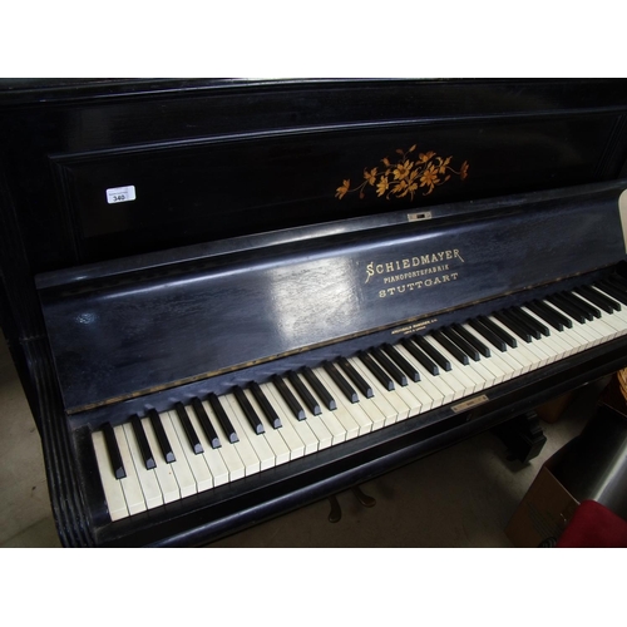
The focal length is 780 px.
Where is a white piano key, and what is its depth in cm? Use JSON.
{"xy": [109, 480], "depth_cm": 102.4}
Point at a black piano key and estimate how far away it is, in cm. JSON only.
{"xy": [113, 452], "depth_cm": 104.0}
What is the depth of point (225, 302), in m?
1.128
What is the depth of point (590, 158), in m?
1.433
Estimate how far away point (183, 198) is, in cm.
110.5
